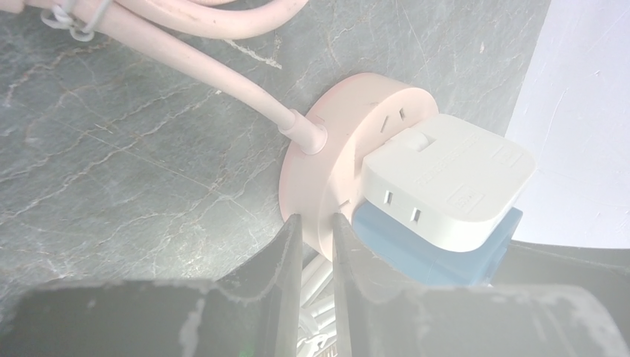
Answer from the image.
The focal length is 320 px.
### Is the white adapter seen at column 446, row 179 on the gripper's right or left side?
Right.

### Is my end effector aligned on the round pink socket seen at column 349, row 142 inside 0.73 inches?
No.

